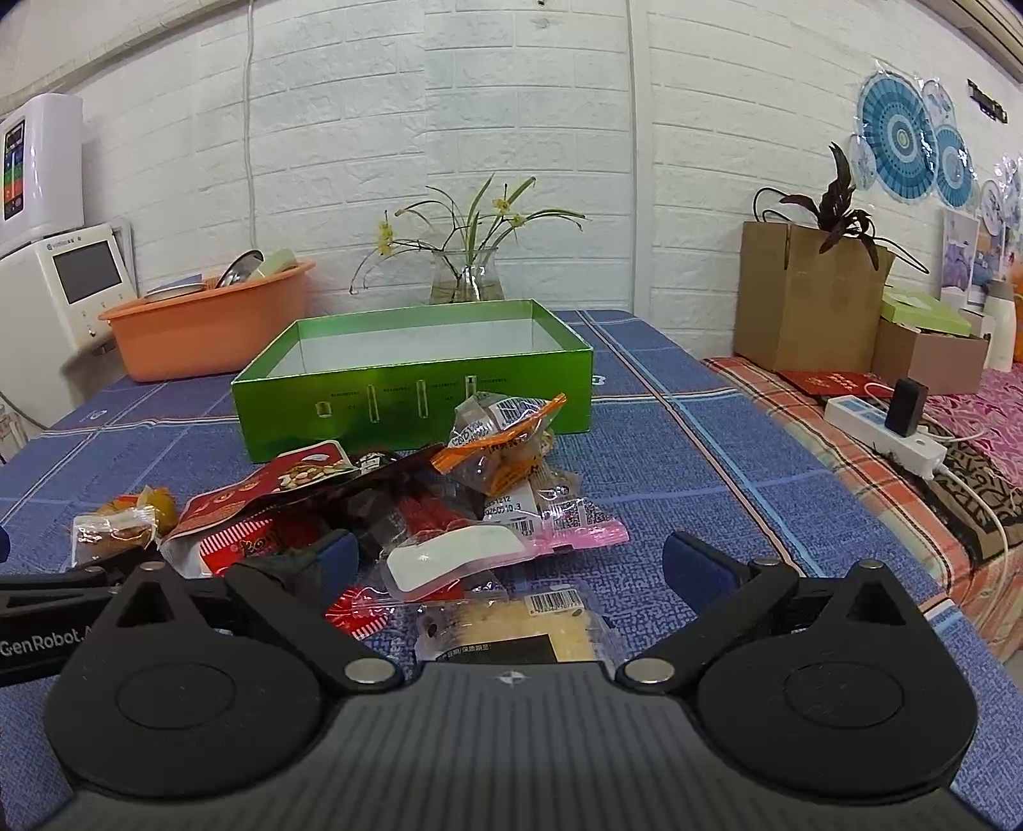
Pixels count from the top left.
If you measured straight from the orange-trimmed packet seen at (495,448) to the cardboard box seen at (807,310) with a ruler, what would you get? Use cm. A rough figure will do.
About 69 centimetres.
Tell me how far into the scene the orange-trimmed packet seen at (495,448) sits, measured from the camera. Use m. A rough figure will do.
About 0.22 metres.
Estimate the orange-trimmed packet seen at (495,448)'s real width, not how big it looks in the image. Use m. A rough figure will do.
About 0.05 metres.
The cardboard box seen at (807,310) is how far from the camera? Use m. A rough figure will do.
About 0.67 metres.
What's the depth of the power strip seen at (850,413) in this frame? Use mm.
About 515 millimetres.
